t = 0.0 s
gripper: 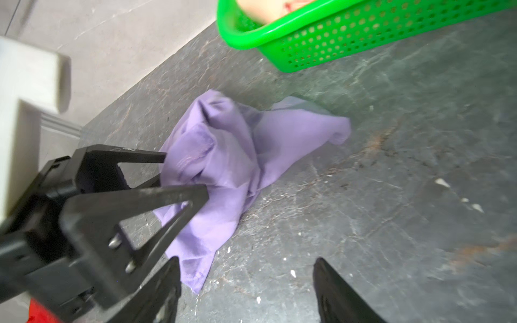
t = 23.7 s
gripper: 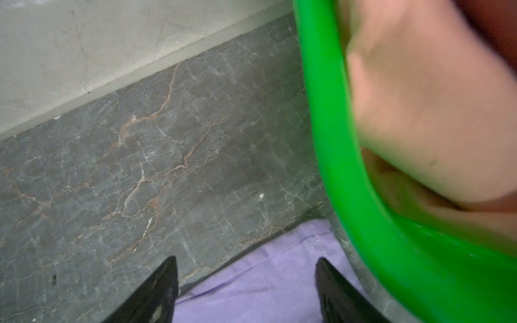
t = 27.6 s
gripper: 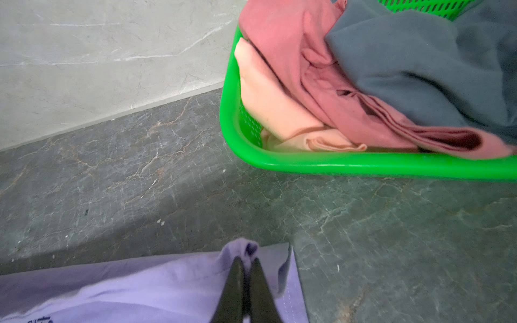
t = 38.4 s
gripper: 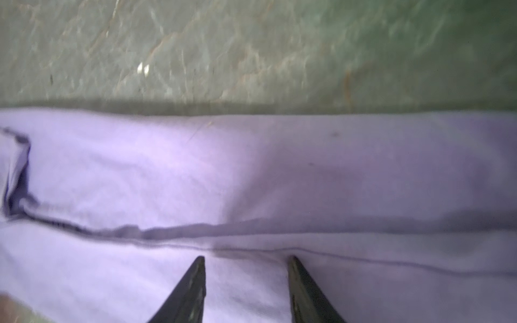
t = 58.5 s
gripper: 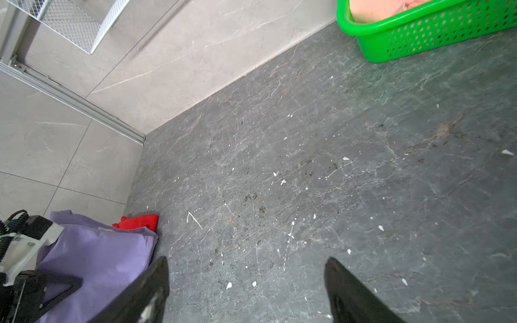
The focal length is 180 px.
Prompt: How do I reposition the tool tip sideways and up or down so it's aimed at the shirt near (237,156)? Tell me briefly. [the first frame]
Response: The move is 0.3 inches left and 0.7 inches up.

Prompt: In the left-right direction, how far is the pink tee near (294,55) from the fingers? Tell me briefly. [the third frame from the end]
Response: Roughly 1.7 inches right.

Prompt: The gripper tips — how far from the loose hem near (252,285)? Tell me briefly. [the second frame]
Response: About 2.8 inches straight-line.

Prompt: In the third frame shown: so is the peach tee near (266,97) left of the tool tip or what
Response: no

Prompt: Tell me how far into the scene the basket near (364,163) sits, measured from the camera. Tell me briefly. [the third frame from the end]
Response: Around 5.2 inches.

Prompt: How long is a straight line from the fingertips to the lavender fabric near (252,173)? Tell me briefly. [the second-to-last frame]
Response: 1.8 inches.

